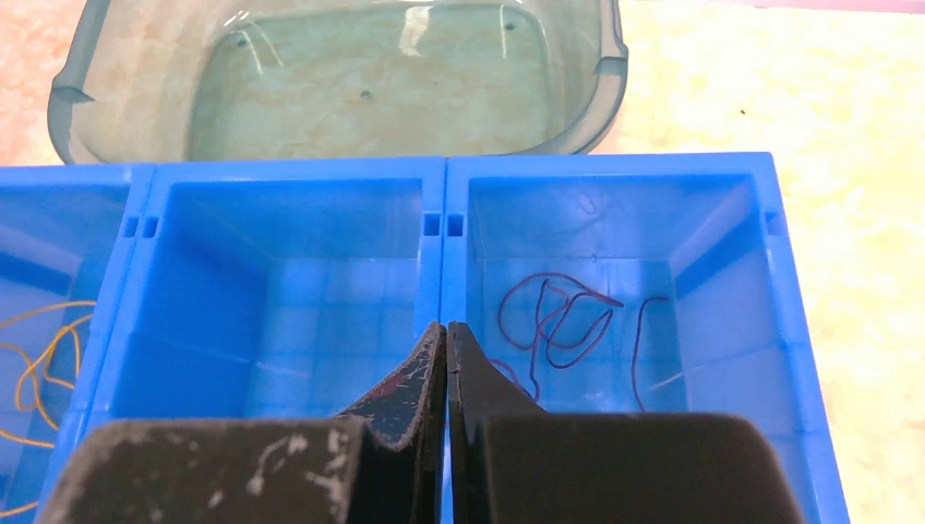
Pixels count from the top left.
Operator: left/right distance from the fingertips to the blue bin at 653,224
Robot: Right by 11.3cm
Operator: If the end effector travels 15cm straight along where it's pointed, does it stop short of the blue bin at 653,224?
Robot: No
